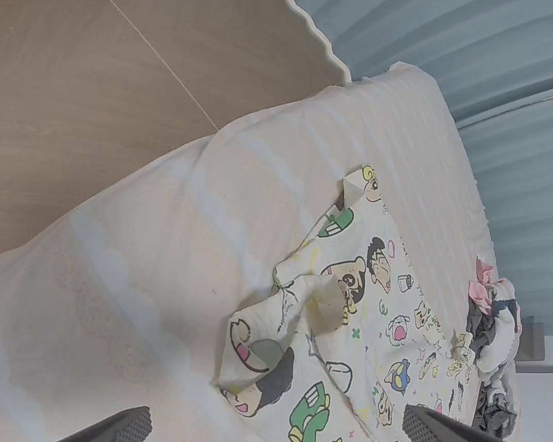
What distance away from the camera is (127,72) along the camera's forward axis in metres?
0.618

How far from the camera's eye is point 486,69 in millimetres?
1015

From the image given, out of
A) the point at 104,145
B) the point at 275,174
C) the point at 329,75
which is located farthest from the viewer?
the point at 329,75

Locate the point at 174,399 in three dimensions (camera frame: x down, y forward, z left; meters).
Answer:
(0.092, 0.116, 0.055)

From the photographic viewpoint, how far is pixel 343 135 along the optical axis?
0.324m

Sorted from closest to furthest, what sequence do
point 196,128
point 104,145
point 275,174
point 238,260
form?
point 238,260 → point 275,174 → point 104,145 → point 196,128

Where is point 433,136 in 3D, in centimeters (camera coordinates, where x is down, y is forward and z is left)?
(-24.4, 67.2, -41.9)

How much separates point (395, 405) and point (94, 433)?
0.310 m

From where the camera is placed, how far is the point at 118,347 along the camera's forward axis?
0.112 m

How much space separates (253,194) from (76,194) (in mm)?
476

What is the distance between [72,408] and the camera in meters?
0.086

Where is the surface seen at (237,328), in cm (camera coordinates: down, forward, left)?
(6.2, 14.8, 2.4)

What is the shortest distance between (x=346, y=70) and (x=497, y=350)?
1479mm

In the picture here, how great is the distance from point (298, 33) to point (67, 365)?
1.565m

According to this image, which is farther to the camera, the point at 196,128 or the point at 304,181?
the point at 196,128

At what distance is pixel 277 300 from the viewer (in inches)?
6.56

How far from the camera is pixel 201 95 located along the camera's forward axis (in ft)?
2.463

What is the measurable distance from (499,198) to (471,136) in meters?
0.392

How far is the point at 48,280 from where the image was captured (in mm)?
110

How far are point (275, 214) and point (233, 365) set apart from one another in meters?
0.116

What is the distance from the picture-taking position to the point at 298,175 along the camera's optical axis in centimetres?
24.5

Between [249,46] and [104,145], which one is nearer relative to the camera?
[104,145]

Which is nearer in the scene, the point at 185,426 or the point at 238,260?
the point at 185,426
